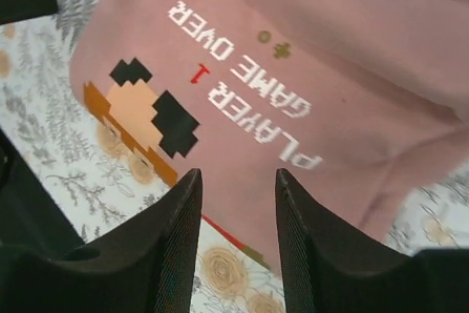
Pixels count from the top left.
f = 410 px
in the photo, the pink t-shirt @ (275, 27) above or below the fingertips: above
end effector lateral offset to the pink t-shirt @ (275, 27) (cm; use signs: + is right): +2.0
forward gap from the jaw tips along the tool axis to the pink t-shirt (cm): 10.9
